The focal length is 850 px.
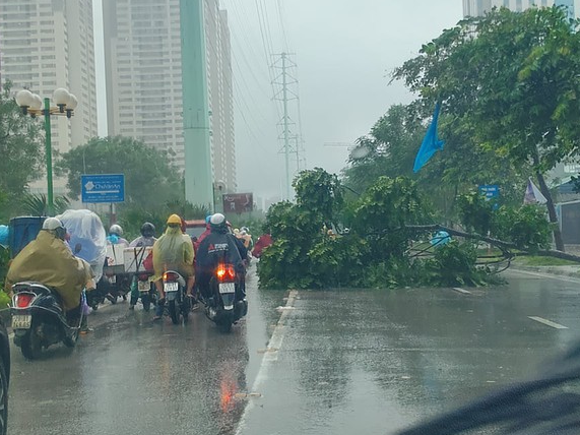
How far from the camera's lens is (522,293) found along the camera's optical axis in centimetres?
1830

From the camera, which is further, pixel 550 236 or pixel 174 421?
pixel 550 236

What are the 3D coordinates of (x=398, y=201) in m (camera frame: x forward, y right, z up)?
(20.46, 2.62, 0.38)

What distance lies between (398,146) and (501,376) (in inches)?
1527

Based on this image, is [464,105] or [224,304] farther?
[464,105]

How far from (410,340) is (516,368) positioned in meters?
2.29

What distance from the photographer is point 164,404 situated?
23.5ft

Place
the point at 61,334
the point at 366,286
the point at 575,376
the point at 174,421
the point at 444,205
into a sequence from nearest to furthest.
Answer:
1. the point at 575,376
2. the point at 174,421
3. the point at 61,334
4. the point at 366,286
5. the point at 444,205

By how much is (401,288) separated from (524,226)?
3.51 meters

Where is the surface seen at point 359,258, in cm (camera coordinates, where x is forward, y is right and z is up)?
(2070, 169, -100)

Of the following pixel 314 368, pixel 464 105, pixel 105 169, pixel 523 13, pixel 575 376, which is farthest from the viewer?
pixel 105 169

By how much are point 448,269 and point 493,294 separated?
2506 millimetres

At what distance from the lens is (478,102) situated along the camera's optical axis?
20262 millimetres

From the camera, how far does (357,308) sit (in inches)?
597

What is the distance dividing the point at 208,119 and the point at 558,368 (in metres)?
44.7

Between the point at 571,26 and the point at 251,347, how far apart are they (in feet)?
45.8

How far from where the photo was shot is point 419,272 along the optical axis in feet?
67.4

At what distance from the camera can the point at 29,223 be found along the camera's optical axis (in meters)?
15.1

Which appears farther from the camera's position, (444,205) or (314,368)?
(444,205)

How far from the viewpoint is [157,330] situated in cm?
1245

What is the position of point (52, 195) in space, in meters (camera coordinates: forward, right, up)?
(20.58, -5.74, 0.53)

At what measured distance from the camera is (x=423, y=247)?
21.8m

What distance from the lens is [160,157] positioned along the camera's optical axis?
7764 cm
